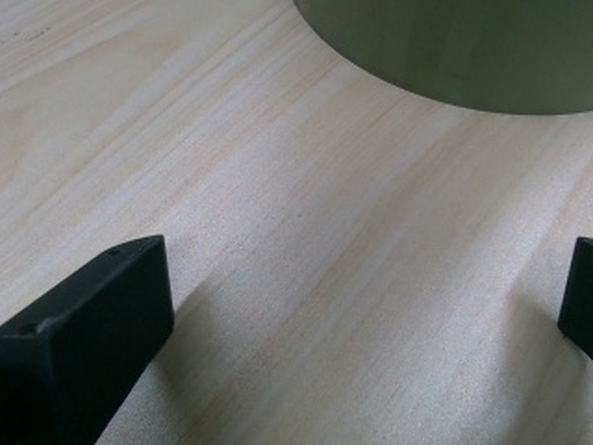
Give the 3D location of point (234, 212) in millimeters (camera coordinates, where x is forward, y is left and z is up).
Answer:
(112, 17, 3)

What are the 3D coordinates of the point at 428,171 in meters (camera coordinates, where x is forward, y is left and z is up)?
(0.114, -0.038, 0.015)

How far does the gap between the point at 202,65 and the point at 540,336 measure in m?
0.13

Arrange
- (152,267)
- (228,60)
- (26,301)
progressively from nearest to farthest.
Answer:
(152,267), (26,301), (228,60)

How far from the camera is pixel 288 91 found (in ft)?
0.43

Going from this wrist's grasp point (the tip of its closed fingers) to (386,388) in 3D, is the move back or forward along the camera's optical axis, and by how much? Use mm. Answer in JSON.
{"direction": "back", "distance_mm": 23}

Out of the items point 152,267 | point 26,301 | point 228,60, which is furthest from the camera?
point 228,60

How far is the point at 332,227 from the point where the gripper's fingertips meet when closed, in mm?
12

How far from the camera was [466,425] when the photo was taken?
0.08 meters

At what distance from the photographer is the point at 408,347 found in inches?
3.65

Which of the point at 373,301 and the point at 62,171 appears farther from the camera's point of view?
the point at 62,171

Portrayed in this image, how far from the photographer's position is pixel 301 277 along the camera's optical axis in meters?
0.10

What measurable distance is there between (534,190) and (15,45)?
178 mm

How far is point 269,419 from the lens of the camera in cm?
8.8

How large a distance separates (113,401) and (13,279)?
0.06 m

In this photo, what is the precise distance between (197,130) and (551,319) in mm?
111

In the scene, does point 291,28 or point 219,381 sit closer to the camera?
point 219,381

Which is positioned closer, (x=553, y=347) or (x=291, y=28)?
(x=553, y=347)

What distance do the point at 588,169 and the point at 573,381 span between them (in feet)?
0.20

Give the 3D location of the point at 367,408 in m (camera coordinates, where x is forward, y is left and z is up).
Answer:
(0.088, -0.016, -0.041)

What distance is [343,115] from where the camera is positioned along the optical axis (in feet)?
0.41

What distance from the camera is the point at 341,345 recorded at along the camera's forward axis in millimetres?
94

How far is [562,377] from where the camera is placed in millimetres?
87

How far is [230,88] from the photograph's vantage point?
0.13m

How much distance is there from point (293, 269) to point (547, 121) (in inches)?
3.60

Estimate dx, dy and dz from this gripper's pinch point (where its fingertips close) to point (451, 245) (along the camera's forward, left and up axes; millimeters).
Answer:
(-9, -22, 1)

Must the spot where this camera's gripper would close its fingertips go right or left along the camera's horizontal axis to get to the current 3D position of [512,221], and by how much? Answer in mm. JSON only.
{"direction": "right", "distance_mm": 40}
